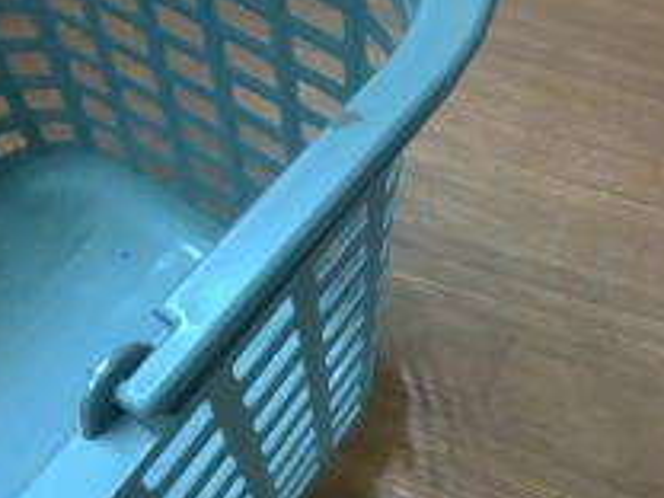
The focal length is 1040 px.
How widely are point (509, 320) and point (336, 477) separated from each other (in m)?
0.116

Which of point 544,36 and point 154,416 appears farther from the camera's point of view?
point 544,36

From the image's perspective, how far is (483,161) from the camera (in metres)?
0.574

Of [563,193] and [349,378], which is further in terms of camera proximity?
[563,193]

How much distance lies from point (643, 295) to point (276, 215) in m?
0.341

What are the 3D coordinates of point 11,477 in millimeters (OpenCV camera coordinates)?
(-137, 99, 478)

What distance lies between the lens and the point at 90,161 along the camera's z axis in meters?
0.544

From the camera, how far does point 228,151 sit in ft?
1.515

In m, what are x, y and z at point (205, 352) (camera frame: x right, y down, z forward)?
(-0.024, 0.021, 0.215)

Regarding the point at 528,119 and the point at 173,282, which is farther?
the point at 528,119

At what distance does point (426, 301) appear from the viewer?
533mm

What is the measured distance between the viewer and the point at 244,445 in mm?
323

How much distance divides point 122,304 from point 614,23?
1.092ft

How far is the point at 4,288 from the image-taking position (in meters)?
0.525

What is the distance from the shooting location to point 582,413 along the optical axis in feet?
1.611

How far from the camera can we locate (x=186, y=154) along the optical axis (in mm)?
490

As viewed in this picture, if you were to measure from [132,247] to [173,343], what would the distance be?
324 mm
